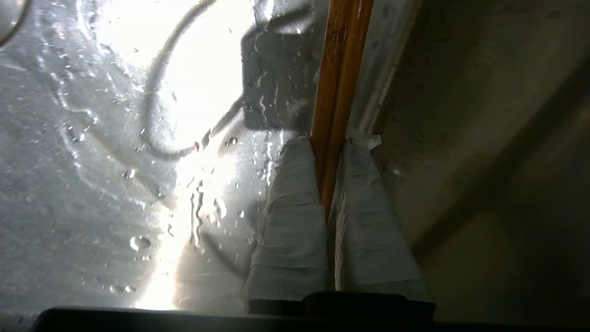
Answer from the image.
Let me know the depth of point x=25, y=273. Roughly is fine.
0.23 m
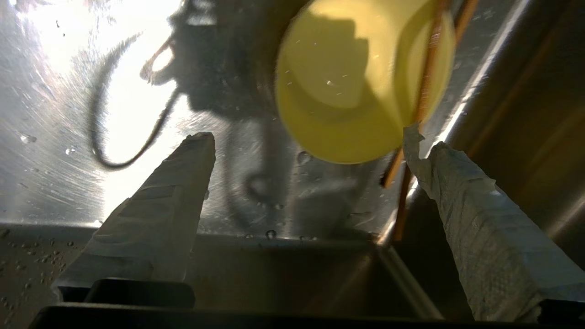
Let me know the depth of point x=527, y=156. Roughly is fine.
0.23 m
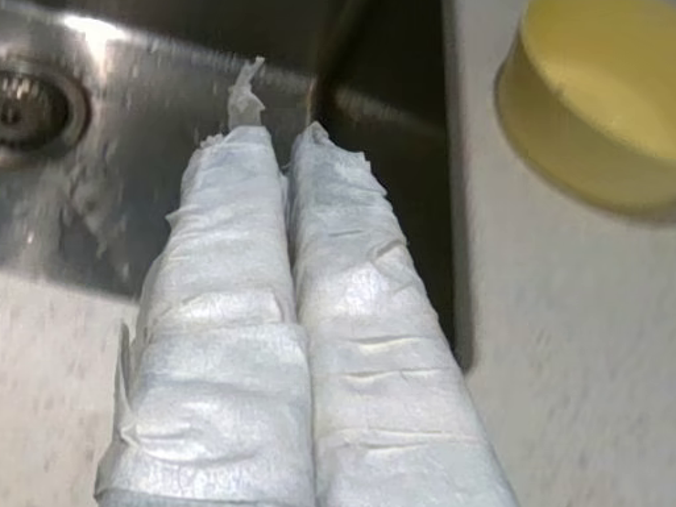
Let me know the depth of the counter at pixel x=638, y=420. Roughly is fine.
0.35 m
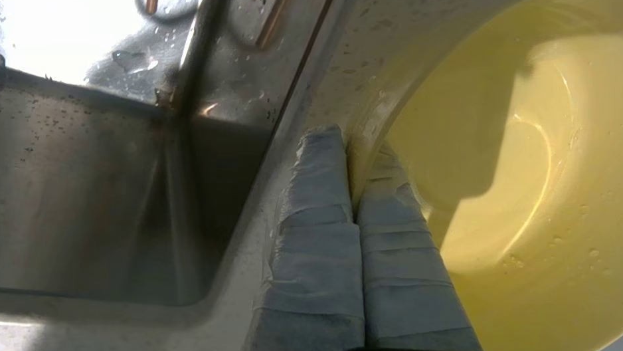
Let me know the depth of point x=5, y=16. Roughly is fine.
0.31 m
